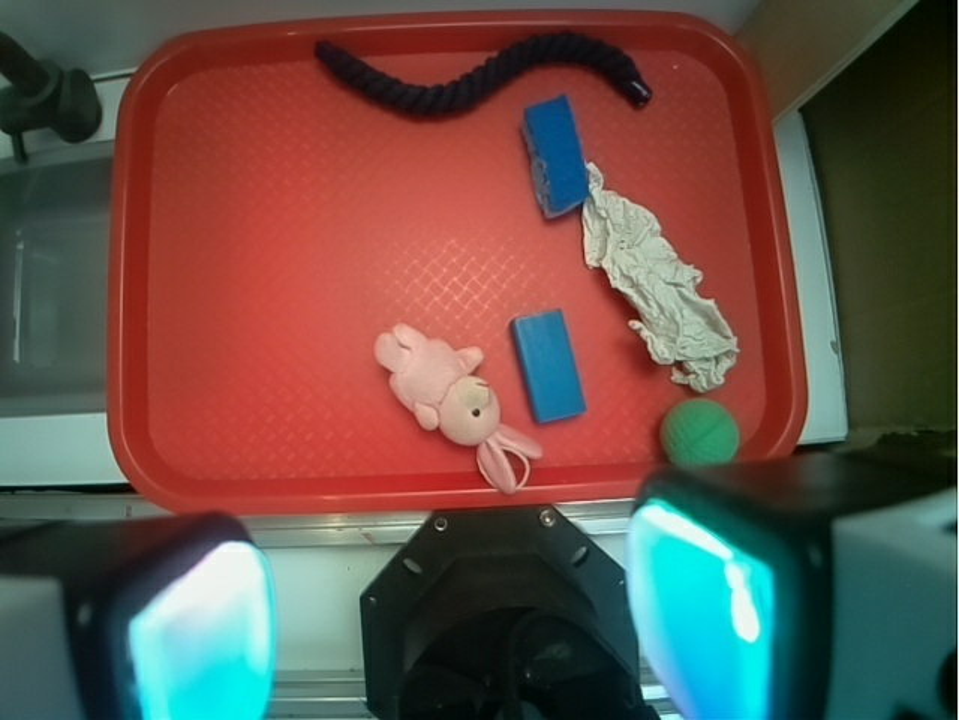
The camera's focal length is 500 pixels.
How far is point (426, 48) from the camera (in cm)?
30.1
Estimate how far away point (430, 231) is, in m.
0.293
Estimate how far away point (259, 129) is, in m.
0.292
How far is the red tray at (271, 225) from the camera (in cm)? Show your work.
Real span ≈ 40.1 cm
Edge pixels: (110, 278), (786, 242)
Span in the image = √((786 − 110)² + (278 − 242)²) = 677 px
Depth = focal length × real span ÷ span in the image = 500 × 40.1 ÷ 677 = 29.6 cm
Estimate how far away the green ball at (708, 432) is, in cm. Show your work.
Real span ≈ 4.3 cm
Edge pixels: (660, 432), (739, 432)
Span in the image = 739 − 660 = 79 px
Depth = focal length × real span ÷ span in the image = 500 × 4.3 ÷ 79 = 27.2 cm
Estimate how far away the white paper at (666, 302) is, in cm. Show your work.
Real span ≈ 13.8 cm
Edge pixels: (589, 190), (723, 383)
Span in the image = √((723 − 589)² + (383 − 190)²) = 235 px
Depth = focal length × real span ÷ span in the image = 500 × 13.8 ÷ 235 = 29.4 cm
